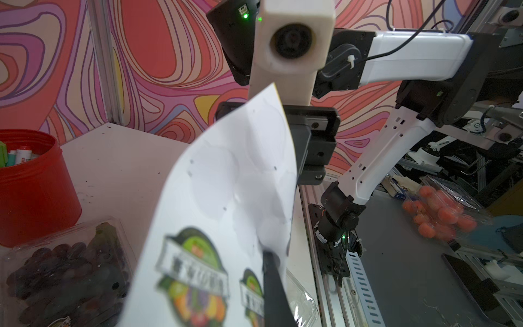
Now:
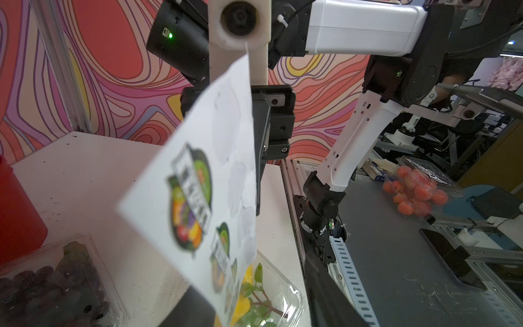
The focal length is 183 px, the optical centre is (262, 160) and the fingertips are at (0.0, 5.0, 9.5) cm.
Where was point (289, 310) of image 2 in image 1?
[302, 318]
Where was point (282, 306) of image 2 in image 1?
[295, 313]
